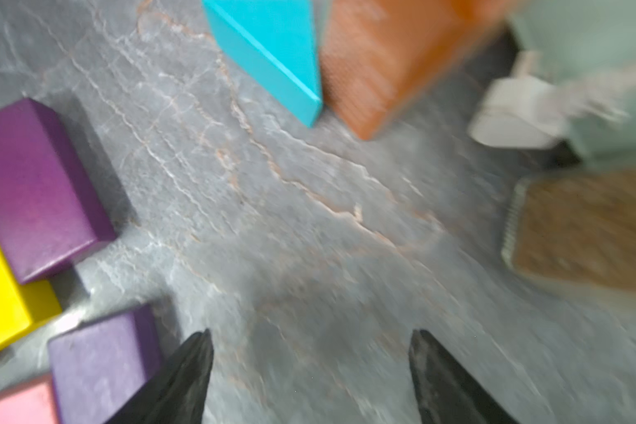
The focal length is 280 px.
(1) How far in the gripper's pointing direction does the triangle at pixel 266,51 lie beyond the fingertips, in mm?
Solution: The triangle at pixel 266,51 is 50 millimetres ahead.
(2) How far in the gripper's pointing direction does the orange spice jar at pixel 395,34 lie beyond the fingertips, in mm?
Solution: The orange spice jar at pixel 395,34 is 17 millimetres ahead.
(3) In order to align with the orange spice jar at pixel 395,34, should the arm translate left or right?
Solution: Going by the photo, right.
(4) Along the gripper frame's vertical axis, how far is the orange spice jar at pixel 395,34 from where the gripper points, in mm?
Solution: The gripper's vertical error to the orange spice jar at pixel 395,34, expressed in its own frame, is 89 millimetres up.
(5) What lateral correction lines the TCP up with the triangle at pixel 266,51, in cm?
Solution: Best guess: 1.8 centimetres left.
